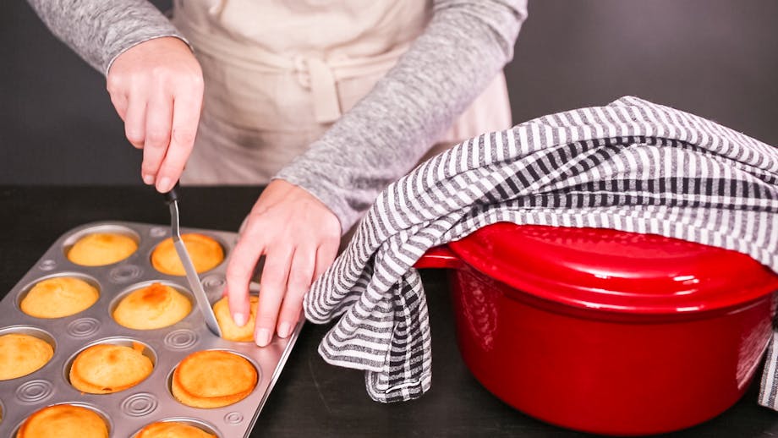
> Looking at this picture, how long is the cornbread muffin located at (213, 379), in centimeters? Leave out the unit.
6.4
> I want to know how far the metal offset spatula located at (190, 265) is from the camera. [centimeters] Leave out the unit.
95.0
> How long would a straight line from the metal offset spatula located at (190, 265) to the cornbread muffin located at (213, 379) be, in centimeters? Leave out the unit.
10.6
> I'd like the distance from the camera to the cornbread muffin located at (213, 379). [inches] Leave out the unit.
35.0
